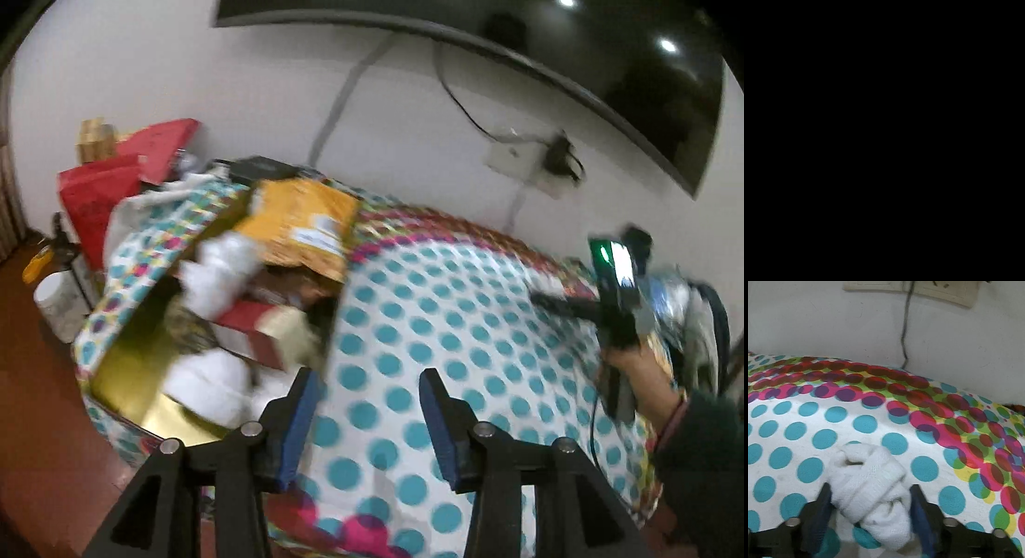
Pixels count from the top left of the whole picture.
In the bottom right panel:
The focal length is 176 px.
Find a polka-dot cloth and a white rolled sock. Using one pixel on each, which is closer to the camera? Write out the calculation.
Polka-dot cloth: at (756, 450), depth ≈ 14.5 cm
White rolled sock: at (871, 492), depth ≈ 9.2 cm
Compare the depths: 9.2 < 14.5
Closer to the camera: white rolled sock
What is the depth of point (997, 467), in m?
0.137
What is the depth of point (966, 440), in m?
0.157
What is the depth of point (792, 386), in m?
0.209
